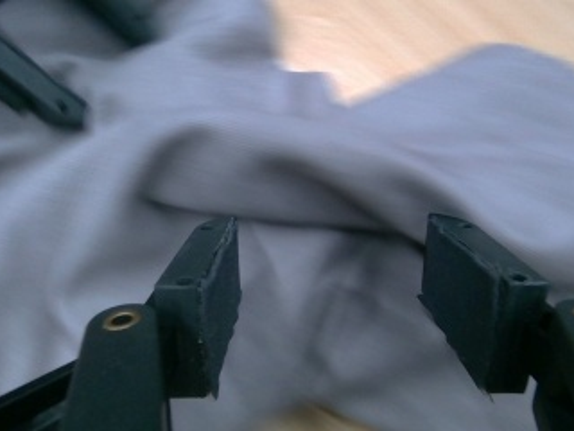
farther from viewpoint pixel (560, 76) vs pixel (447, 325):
Pixel (560, 76)
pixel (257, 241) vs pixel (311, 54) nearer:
Pixel (257, 241)
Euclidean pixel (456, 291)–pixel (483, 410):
54 mm
